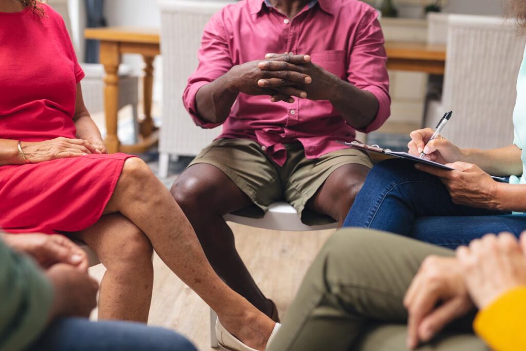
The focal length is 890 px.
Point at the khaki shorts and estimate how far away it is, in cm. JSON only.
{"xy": [277, 177], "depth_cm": 203.9}
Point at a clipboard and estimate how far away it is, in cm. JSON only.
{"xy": [397, 154], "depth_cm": 169.0}
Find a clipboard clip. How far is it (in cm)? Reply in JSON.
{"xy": [371, 147], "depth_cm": 175.2}
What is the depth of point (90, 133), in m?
1.946
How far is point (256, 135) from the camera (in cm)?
209.6
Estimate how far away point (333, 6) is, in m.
2.126
